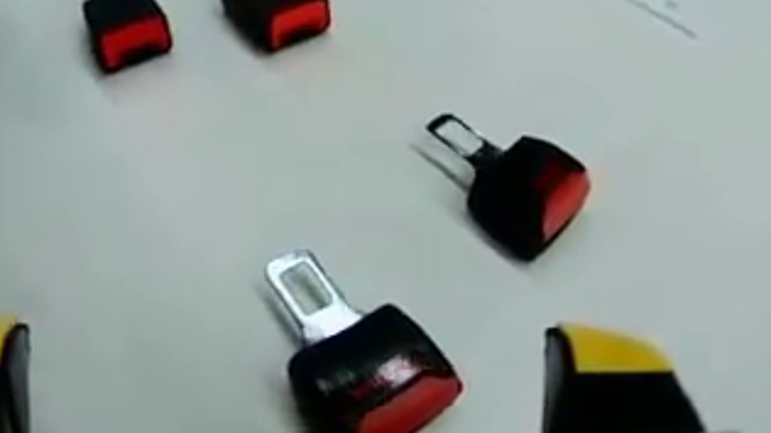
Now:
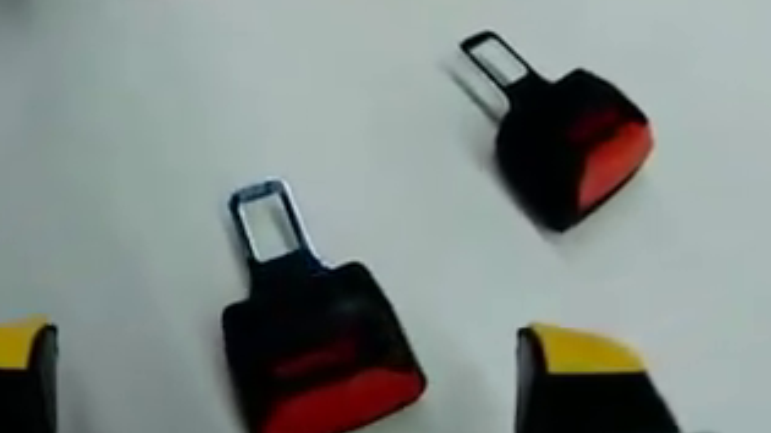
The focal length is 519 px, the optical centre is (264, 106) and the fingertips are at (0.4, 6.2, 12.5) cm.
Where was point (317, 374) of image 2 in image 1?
[377, 396]
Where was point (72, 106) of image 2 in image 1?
[88, 203]
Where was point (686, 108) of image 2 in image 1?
[620, 161]
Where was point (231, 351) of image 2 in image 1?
[298, 392]
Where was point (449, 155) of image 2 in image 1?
[426, 213]
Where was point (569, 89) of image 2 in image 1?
[520, 151]
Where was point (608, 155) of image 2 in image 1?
[560, 198]
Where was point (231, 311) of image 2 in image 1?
[295, 360]
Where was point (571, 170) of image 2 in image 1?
[536, 211]
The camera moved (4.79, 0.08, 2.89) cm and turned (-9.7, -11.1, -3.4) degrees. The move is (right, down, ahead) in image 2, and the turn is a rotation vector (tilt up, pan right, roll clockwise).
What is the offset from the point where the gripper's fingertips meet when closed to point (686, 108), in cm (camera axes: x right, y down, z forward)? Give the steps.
Match in image 1: (620, 161)
Lens distortion: too large to triangulate
Estimated depth ≈ 17.6 cm
Right of the camera ≈ 19.0 cm
Down from the camera ≈ 0.1 cm
Offset = (right, down, depth) − fingertips = (19.0, 0.1, 17.6) − (0.4, 6.2, 12.5) = (18.6, -6.1, 5.1) cm
Between the fingers? no
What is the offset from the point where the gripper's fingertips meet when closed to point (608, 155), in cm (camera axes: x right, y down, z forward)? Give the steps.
Match in image 1: (560, 198)
Lens distortion: large, but it has little effect on this depth
Without the rotation = (560, 198) rotated by (9.7, 11.1, 3.4) degrees = (699, 138)
Parallax in x = 699 − 608 = 91 px
Pixels from centre = 699 − 264 = 435 px
Depth = (focal length × move right − pixels from centre × move ahead) / parallax = (519 × 4.79 − 435 × 2.89) / 91 = (2486.01 − 1257.15) / 91 = 1228.86 / 91 = 13.5 cm
Right of the camera ≈ 10.7 cm
Down from the camera ≈ 1.5 cm
Offset = (right, down, depth) − fingertips = (10.7, 1.5, 13.5) − (0.4, 6.2, 12.5) = (10.3, -4.7, 1.0) cm
Between the fingers? no
